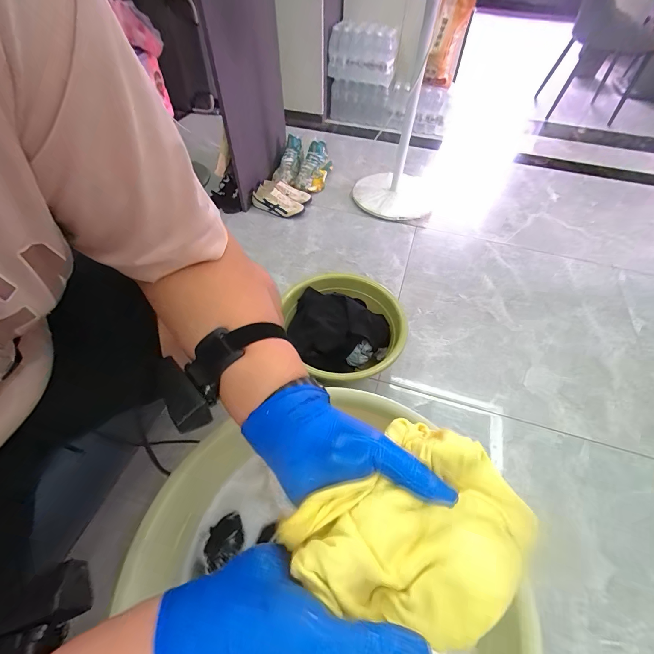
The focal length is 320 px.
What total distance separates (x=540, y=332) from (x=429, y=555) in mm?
1082

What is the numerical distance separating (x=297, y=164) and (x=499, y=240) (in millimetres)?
988

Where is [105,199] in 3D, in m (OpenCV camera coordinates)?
(-0.160, -0.092, 0.236)

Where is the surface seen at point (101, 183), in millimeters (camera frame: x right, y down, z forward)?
(-157, -100, 227)

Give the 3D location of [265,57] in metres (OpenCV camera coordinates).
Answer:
(-0.241, -1.072, 1.286)

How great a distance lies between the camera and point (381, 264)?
4.125ft

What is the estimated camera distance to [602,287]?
1182 millimetres

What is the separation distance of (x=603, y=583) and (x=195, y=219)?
1.041 metres

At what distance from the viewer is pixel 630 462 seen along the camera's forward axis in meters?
0.822

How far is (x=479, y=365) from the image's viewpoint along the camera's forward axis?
3.260 feet

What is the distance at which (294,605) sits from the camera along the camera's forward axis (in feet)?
0.667

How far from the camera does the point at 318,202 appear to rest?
1.554 m

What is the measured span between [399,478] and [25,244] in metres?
0.313

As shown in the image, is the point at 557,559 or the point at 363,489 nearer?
the point at 363,489

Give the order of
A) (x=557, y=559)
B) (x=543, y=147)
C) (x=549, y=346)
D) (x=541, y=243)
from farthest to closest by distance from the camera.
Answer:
(x=543, y=147) → (x=541, y=243) → (x=549, y=346) → (x=557, y=559)

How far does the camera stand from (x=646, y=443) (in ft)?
2.773

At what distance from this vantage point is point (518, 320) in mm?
1105

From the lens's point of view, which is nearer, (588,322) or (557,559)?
(557,559)

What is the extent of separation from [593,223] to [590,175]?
1.043ft

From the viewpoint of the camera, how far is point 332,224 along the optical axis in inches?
55.13

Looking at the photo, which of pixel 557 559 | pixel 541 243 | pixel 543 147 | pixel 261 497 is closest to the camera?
pixel 261 497

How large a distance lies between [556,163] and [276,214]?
1443 millimetres
